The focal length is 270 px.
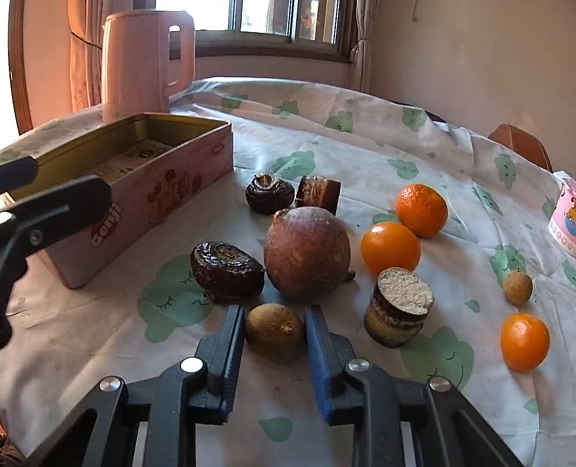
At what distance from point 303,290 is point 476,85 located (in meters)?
2.531

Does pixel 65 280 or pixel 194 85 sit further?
pixel 194 85

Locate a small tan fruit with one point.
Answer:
(517, 288)

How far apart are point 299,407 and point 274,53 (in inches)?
70.04

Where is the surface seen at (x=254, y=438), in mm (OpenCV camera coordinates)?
(-12, 81, 86)

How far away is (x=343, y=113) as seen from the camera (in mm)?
403

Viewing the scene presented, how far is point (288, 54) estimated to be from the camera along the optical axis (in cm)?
150.5

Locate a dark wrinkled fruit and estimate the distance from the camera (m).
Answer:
(226, 268), 0.129 m

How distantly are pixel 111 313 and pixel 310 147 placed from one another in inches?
10.54

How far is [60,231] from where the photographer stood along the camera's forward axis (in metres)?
0.068

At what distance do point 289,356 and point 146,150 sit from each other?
29.0 centimetres

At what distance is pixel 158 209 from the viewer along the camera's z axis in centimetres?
18.4

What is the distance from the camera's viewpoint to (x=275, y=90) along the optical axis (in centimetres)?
43.6

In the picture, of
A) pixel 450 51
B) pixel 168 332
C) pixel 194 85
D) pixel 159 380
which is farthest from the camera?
pixel 450 51

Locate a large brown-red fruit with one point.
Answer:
(305, 255)

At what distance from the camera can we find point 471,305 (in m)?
0.152

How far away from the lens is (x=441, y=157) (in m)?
0.353

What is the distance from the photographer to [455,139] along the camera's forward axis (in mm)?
354

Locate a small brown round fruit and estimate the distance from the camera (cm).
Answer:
(273, 330), 10.6 cm

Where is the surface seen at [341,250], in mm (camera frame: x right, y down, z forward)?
(25, 8, 128)

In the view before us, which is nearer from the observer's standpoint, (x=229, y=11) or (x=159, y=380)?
(x=159, y=380)
